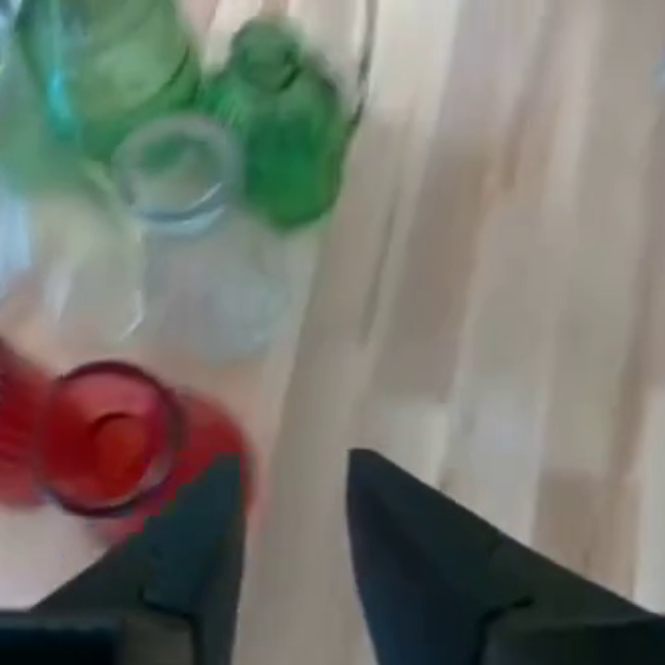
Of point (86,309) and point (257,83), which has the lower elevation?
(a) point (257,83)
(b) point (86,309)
(b)

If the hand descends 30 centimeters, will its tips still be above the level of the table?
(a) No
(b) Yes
(a)

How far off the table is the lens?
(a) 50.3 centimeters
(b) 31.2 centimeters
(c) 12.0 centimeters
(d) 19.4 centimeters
(b)

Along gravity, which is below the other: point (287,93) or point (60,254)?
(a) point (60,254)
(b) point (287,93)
(a)

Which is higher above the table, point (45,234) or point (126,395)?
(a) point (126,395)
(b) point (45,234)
(a)

